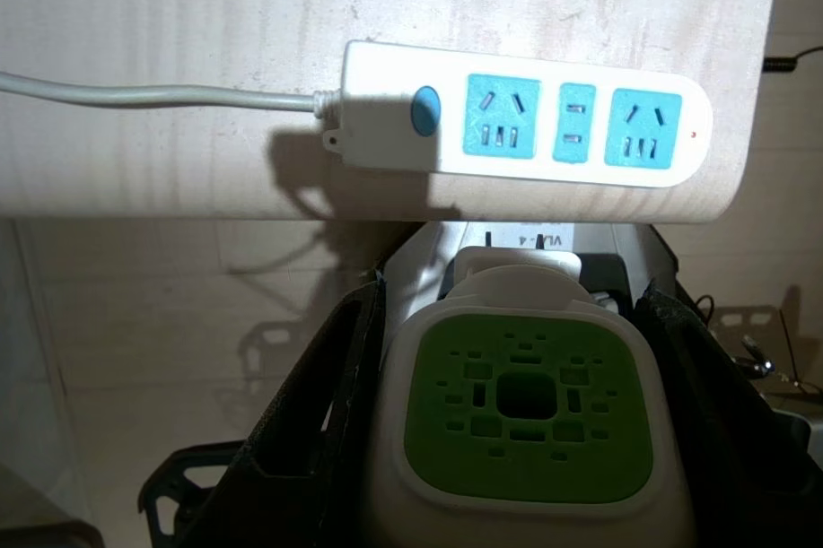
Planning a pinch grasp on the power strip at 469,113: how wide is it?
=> Around 0.051 m
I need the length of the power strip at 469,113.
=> Around 0.170 m
